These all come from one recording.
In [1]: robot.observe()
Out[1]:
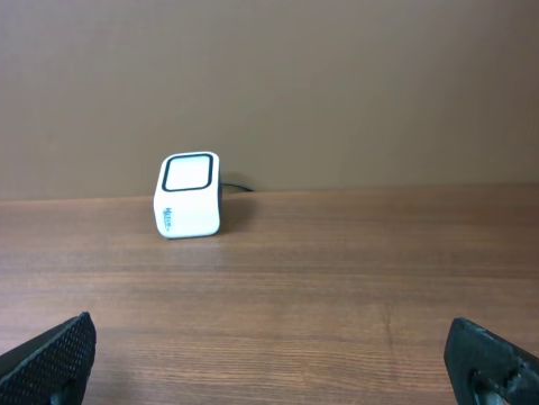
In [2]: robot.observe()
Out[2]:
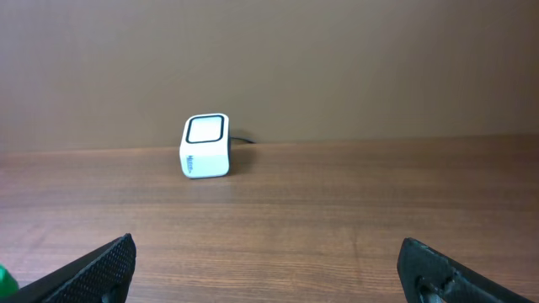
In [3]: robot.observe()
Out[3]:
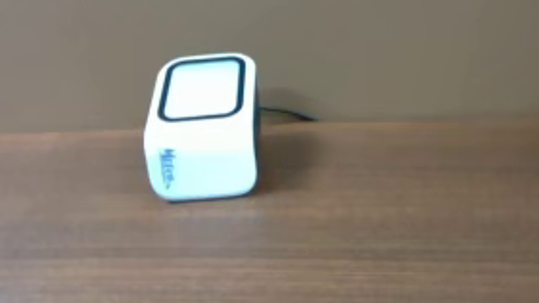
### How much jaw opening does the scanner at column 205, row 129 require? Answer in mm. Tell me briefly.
Just about 94 mm.

